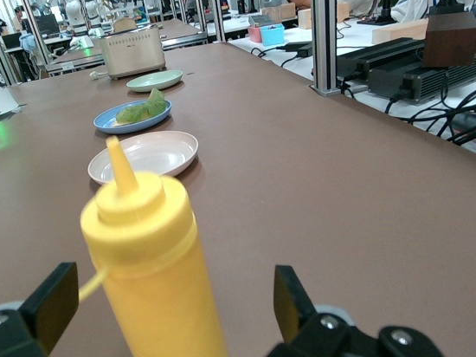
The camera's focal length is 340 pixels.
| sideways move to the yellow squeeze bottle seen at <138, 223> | Left by 0.019 meters. |
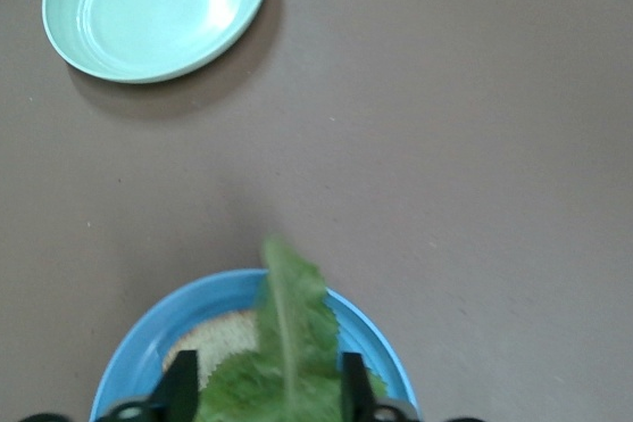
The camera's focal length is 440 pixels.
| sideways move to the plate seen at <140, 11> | Left by 0.123 meters. |
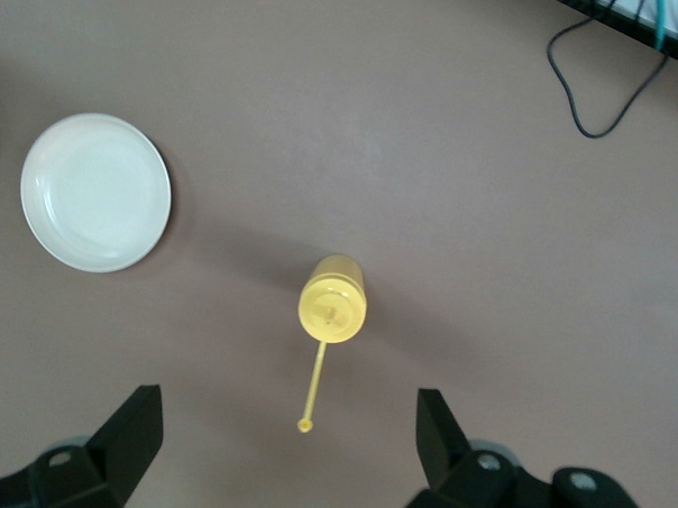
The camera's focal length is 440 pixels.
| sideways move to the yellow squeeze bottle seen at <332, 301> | Right by 0.023 meters. |
